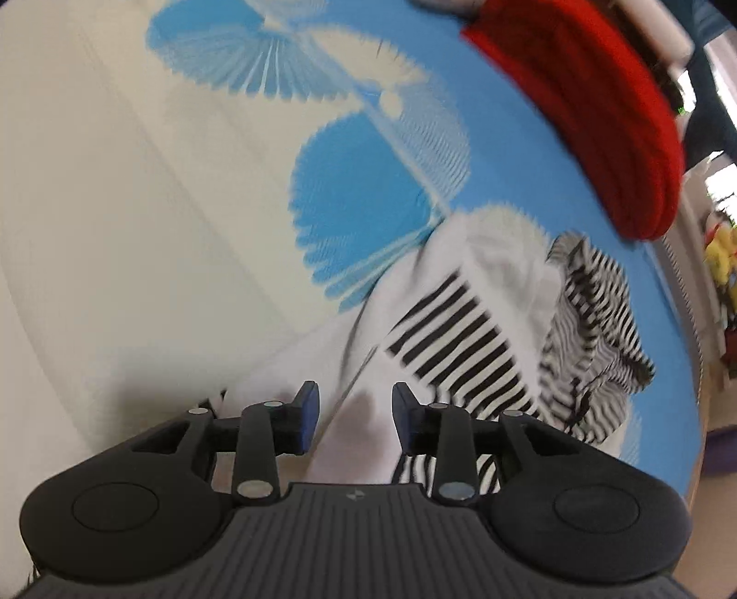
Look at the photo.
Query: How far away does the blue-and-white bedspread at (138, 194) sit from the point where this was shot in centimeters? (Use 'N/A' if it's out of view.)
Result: Looks like 19.3 centimeters.
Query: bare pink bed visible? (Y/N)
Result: N.
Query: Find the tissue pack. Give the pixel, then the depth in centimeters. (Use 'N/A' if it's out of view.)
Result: N/A
